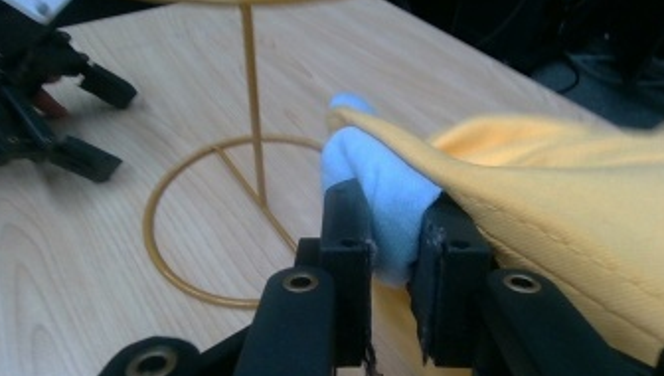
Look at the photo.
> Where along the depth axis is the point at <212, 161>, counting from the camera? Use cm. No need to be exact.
34 centimetres
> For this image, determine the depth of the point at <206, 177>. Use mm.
330 millimetres
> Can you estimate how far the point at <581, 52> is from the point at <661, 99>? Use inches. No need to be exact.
14 inches
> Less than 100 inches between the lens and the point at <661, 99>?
yes
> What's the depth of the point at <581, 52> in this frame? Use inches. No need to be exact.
69 inches
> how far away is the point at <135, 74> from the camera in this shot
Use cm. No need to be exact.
43 centimetres
